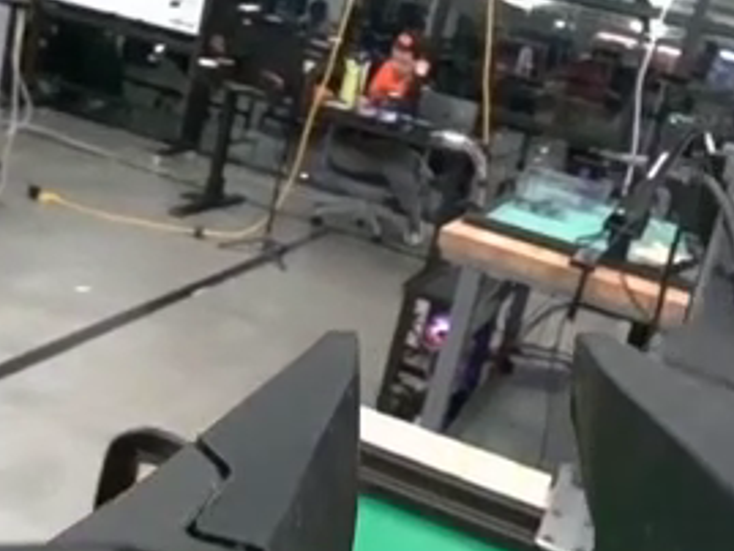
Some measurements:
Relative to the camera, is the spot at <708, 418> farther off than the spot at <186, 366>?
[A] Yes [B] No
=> [B]
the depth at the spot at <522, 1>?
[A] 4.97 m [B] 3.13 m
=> [A]
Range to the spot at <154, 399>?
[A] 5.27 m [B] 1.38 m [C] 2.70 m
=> [C]
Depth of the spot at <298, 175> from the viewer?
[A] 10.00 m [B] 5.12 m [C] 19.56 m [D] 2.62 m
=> [B]
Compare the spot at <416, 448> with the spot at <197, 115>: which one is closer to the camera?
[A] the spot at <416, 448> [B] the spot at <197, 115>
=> [A]
